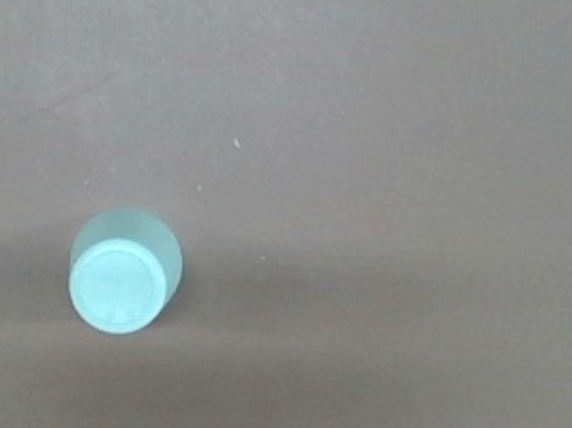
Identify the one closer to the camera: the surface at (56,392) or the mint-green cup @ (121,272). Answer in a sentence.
Comparing the surface at (56,392) and the mint-green cup @ (121,272), the smaller distance from the camera belongs to the mint-green cup @ (121,272).
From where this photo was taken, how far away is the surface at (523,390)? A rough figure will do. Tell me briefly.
The surface at (523,390) sits 60 centimeters from the camera.
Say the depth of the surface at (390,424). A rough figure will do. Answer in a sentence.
The image puts the surface at (390,424) at a depth of 60 centimeters.
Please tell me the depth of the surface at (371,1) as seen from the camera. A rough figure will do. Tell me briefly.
The scene depth at the surface at (371,1) is 56 centimeters.
